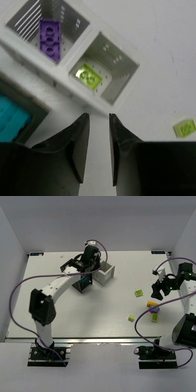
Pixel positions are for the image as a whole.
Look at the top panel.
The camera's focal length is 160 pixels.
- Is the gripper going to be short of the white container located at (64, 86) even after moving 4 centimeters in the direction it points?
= Yep
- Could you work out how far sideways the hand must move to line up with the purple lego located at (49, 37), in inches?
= left by 3.3
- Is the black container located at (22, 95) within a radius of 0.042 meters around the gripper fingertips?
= Nope
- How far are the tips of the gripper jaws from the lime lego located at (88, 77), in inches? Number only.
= 7.4
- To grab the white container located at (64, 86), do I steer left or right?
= left
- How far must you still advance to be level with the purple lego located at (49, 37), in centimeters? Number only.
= 15.2
